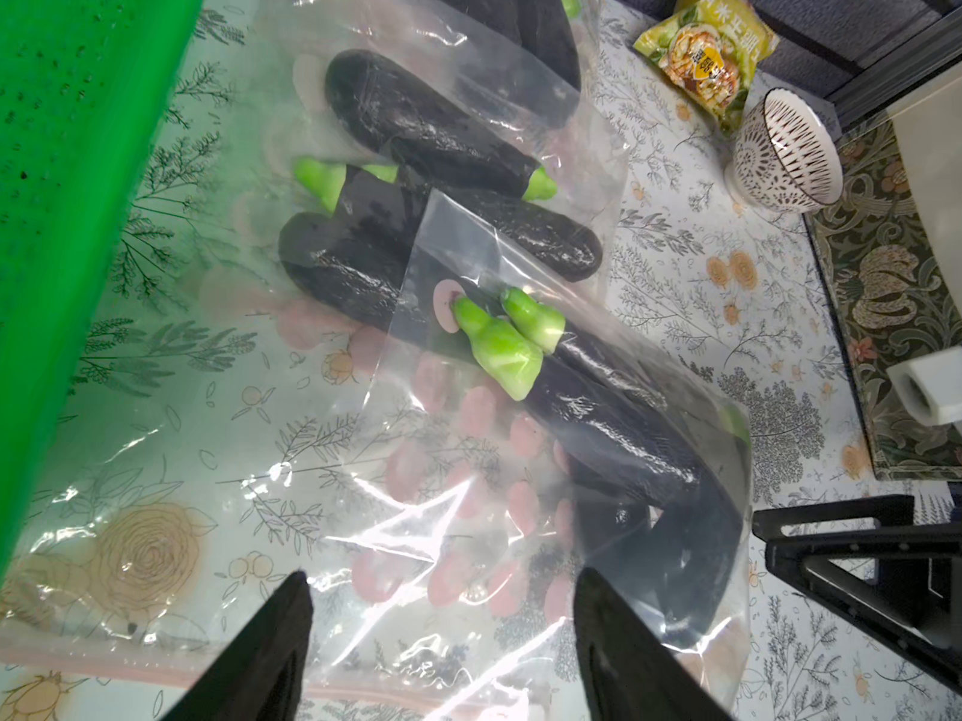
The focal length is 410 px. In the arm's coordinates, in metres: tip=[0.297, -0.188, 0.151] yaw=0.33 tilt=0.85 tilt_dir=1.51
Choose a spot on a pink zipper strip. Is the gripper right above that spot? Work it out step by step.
Pink zipper strip: pixel (72, 665)
Spot straight below the gripper: (340, 535)
Gap right in the image ≈ -0.103 m
Gap up in the image ≈ -0.042 m
Image right, in the arm's axes = (cos(yaw), sin(yaw)) = (cos(0.33), sin(0.33)) = (0.946, 0.324)
Image up, in the arm's axes = (-sin(yaw), cos(yaw)) = (-0.324, 0.946)
Move = gap right · image right + gap up · image up = -0.103 · (0.946, 0.324) + (-0.042) · (-0.324, 0.946) = (-0.084, -0.073) m
New position = tip + move = (0.297, -0.188) + (-0.084, -0.073) = (0.213, -0.261) m
Length of the move = √((-0.084)² + (-0.073)²) = 0.111 m
Lined up (within 0.02 m)? 0.111 ≥ 0.02, so no
